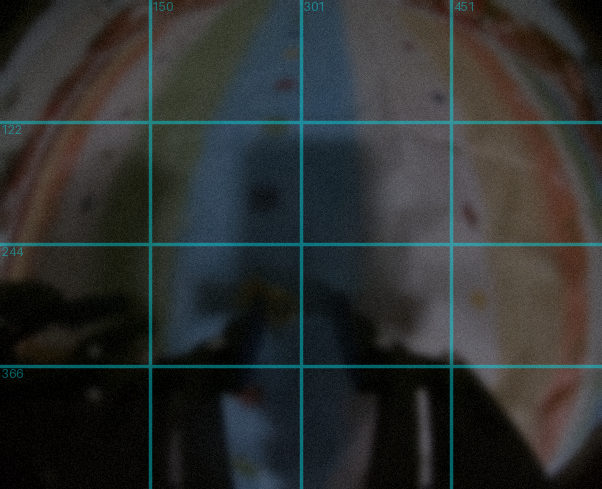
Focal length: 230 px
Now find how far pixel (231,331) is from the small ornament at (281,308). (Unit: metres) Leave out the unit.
0.041

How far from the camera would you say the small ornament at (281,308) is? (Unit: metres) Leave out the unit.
0.122

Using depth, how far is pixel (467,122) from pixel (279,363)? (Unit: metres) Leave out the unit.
0.245

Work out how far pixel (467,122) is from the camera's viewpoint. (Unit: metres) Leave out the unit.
0.150

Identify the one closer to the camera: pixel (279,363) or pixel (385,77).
pixel (279,363)

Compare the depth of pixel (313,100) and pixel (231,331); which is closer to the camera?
pixel (231,331)

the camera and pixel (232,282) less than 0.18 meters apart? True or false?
True

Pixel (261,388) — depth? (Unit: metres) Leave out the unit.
0.110

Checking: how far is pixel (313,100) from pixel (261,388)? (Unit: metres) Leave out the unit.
0.205

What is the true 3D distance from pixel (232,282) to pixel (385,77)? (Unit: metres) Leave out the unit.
0.216

